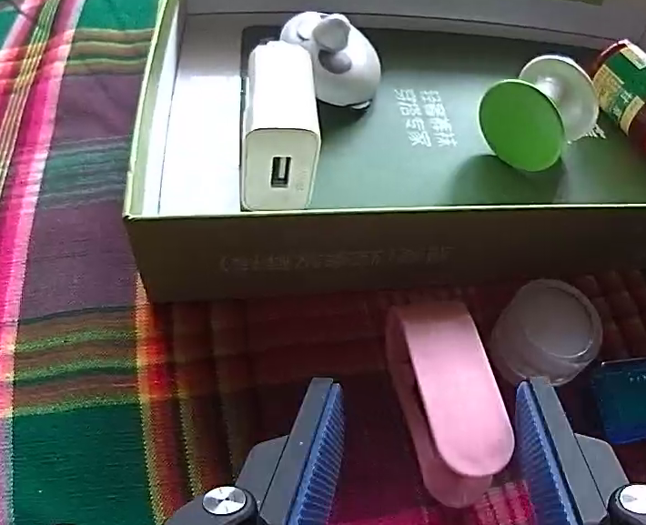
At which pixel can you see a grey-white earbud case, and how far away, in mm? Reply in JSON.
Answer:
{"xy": [338, 58], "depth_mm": 186}

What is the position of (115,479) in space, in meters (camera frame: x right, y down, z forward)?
(-0.052, 0.051, 0.122)

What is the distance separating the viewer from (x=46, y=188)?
16.9 cm

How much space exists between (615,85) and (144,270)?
0.187 m

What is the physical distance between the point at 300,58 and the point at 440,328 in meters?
0.090

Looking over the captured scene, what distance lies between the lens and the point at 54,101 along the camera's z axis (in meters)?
0.190

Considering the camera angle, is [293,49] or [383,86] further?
[383,86]

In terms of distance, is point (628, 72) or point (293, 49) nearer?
point (293, 49)

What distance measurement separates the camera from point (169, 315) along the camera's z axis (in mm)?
147

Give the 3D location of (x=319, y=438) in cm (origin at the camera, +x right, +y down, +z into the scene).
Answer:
(-0.1, 3.2, 9.9)

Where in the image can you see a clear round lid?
(547, 331)

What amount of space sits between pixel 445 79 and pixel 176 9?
111 millimetres

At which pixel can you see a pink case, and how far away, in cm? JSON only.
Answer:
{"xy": [456, 404], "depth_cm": 11.6}

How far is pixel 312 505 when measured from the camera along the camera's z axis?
0.282ft

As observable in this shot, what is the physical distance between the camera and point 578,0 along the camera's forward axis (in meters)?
0.233

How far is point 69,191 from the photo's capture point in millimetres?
169

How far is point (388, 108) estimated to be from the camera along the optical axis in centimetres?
20.0

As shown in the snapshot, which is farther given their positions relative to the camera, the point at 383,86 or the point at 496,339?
the point at 383,86

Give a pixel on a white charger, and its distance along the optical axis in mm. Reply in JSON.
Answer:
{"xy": [280, 126], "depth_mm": 141}

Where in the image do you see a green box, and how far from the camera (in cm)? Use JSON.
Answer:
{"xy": [456, 258], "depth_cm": 14.7}

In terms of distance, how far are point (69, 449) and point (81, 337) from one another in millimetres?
31

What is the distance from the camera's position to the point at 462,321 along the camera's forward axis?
0.129 m
